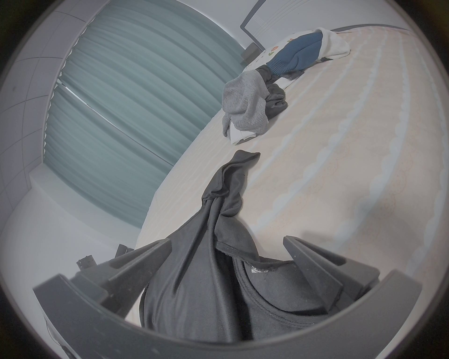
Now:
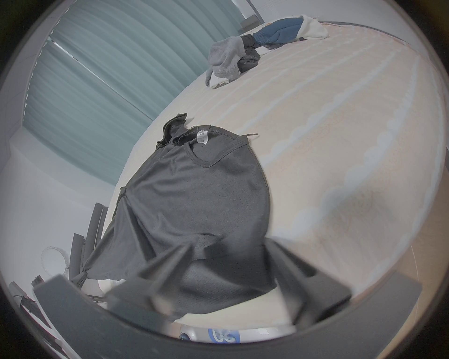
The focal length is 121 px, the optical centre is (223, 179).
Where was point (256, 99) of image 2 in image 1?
[324, 197]
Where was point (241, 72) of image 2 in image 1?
[269, 120]
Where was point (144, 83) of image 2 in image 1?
[157, 128]
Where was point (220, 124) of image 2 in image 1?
[266, 239]
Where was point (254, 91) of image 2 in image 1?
[312, 170]
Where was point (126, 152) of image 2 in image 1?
[145, 194]
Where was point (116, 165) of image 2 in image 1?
[136, 207]
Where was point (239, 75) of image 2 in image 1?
[268, 126]
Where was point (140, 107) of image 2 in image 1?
[156, 151]
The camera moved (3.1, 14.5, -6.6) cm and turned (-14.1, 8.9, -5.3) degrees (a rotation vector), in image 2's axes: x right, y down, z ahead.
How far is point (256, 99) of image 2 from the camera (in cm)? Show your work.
Same point in image 1: (324, 197)
Lens distortion: too large to triangulate
Estimated depth ≈ 19.1 cm
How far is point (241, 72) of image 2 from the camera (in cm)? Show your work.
Same point in image 1: (269, 120)
Lens distortion: too large to triangulate
Estimated depth ≈ 30.9 cm
